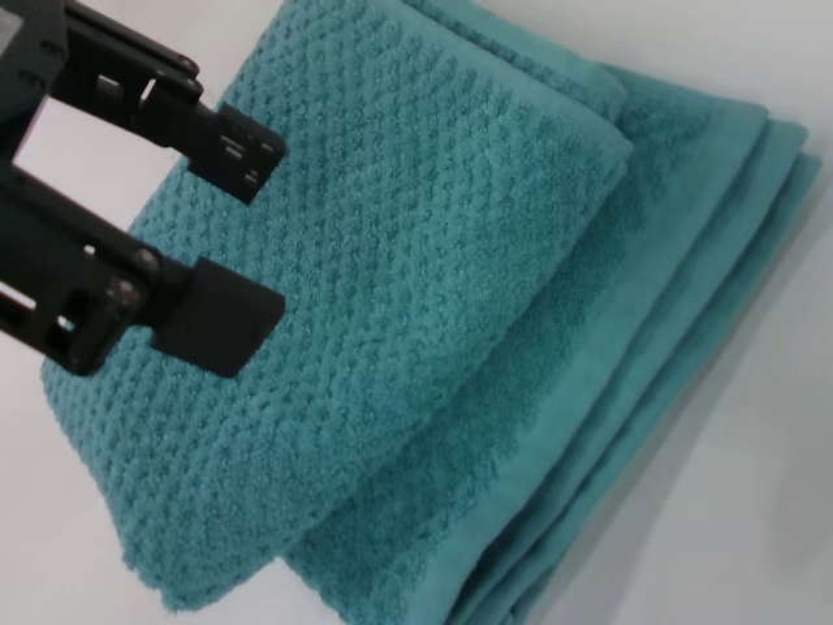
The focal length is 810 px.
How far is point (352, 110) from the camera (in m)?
0.246
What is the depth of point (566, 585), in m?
0.243
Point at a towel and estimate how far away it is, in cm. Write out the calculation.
Pixel: (513, 233)
Opposite edges: (250, 207), (627, 464)
Size in the image = sqrt((627 - 250)**2 + (464 - 207)**2) = 456 px
Physical size ~ 13.5 cm
Depth = focal length * physical size / size in the image = 810 * 13.5 / 456 = 24.0 cm
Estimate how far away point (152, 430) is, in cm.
23.5
